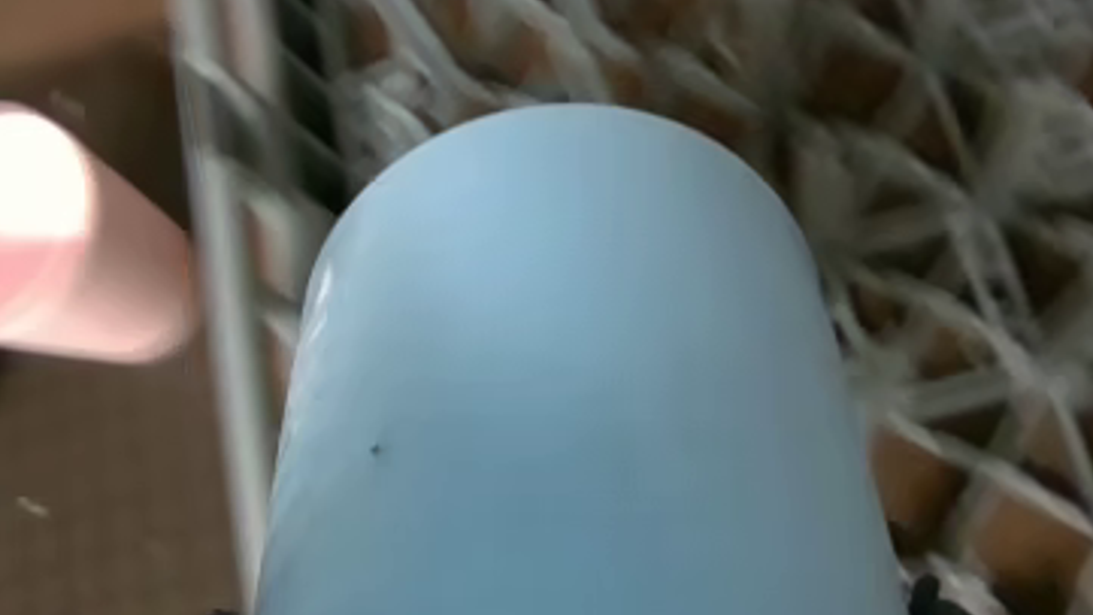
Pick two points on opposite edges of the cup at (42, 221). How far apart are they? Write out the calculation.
Real size: about 7.3 cm
Endpoints: (25, 350), (55, 125)
Size in the image = sqrt((55 - 25)^2 + (350 - 125)^2) = 227 px
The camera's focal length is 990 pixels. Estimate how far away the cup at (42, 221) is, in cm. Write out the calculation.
Depth = focal length * real size / size in the image = 990 * 7.3 / 227 = 31.8 cm
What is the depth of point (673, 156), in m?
0.10
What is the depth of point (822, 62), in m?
0.33
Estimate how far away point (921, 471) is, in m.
0.30
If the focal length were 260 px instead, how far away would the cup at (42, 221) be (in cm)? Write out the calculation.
Depth = focal length * real size / size in the image = 260 * 7.3 / 227 = 8.4 cm
